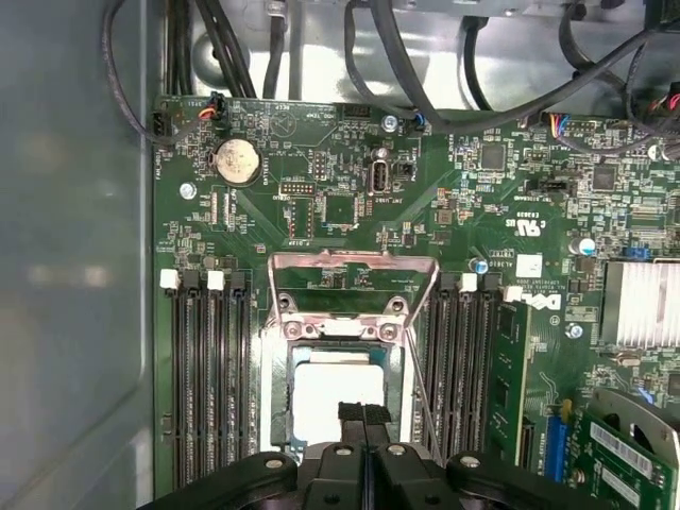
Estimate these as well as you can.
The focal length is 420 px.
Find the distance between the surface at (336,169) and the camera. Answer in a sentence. In this image, the depth of the surface at (336,169) is roughly 8.0 inches.
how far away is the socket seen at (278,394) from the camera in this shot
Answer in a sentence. The socket seen at (278,394) is at a depth of 8.3 inches.
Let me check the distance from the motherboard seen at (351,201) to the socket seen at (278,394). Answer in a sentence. As the crow flies, the motherboard seen at (351,201) to the socket seen at (278,394) is 4.0 inches.
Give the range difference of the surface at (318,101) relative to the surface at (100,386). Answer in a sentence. Measured from the camera, the surface at (318,101) sits behind the surface at (100,386) by 1.6 inches.
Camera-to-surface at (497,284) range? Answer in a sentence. The surface at (497,284) appears at a camera distance of 7.9 inches.
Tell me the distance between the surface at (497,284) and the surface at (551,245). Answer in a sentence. distance from the surface at (497,284) to the surface at (551,245) is roughly 1.6 inches
